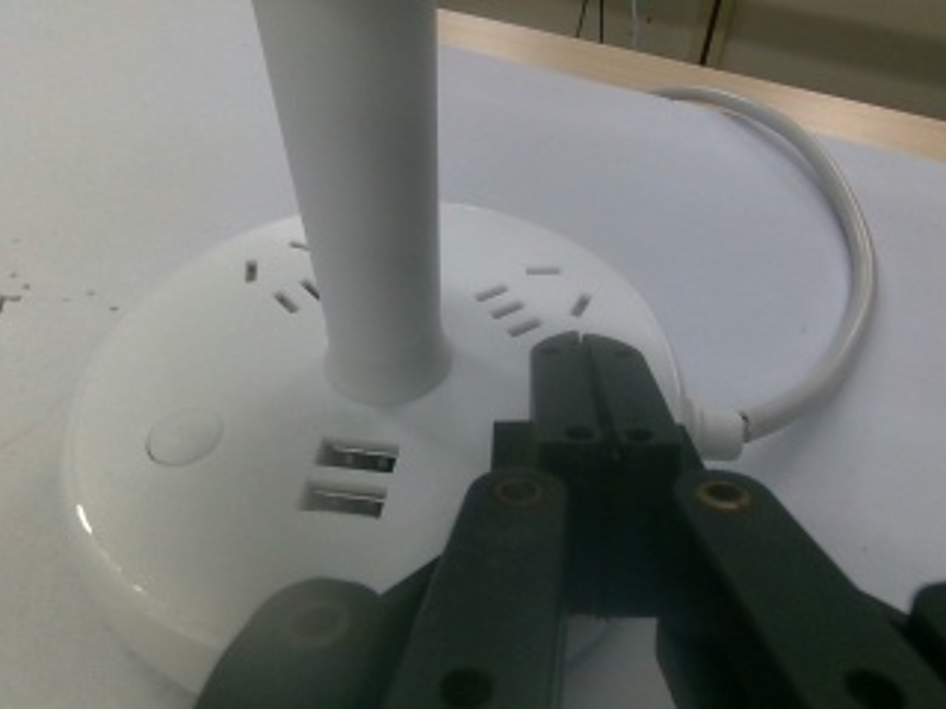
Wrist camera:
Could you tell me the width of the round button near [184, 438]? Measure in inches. My estimate is 0.5 in.
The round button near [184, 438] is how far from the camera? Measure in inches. Roughly 4.3 in.
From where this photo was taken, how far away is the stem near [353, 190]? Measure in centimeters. 9.0 cm or so.
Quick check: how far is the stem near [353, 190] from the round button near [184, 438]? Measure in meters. About 0.054 m, straight-line.
